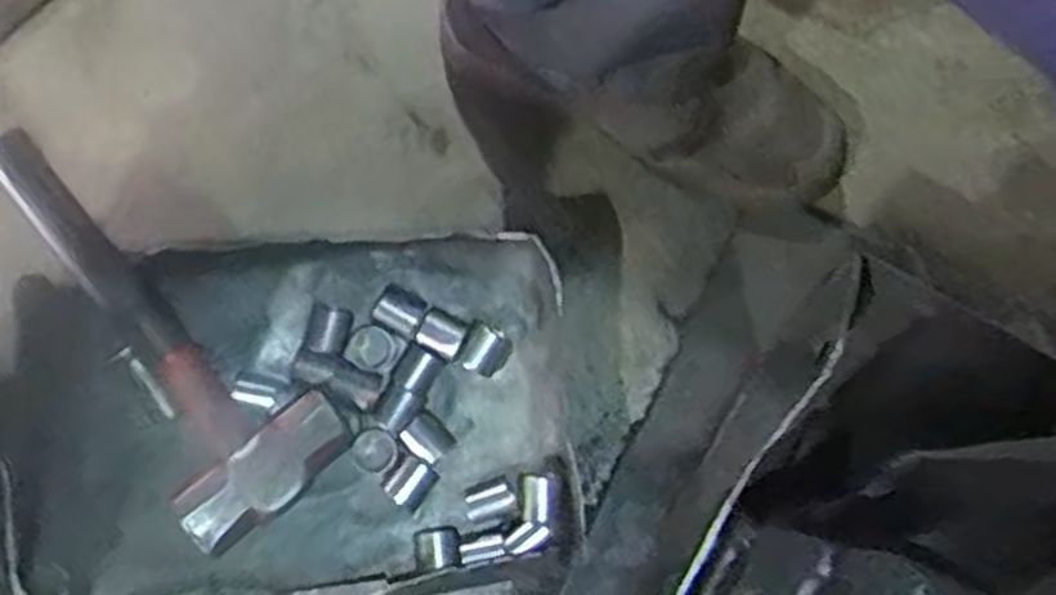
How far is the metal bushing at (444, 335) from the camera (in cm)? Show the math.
Edges: (421, 324), (461, 345)
Physical size ≈ 2.8 cm
Apparent size = √((461 - 421)² + (345 - 324)²) = 45 px
Focal length ≈ 940 px
Depth = focal length × physical size / apparent size = 940 × 2.8 / 45 = 58.5 cm
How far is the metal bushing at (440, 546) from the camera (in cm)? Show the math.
Edges: (414, 542), (461, 542)
Physical size ≈ 2.7 cm
Apparent size = 461 - 414 = 47 px
Depth = focal length × physical size / apparent size = 940 × 2.7 / 47 = 54.0 cm
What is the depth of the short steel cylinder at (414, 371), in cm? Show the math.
Edges: (428, 352), (405, 389)
Physical size ≈ 2.7 cm
Apparent size = √((428 - 405)² + (389 - 352)²) = 44 px
Depth = focal length × physical size / apparent size = 940 × 2.7 / 44 = 57.7 cm
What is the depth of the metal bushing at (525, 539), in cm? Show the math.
Edges: (509, 552), (547, 526)
Physical size ≈ 2.7 cm
Apparent size = √((547 - 509)² + (552 - 526)²) = 46 px
Depth = focal length × physical size / apparent size = 940 × 2.7 / 46 = 55.2 cm
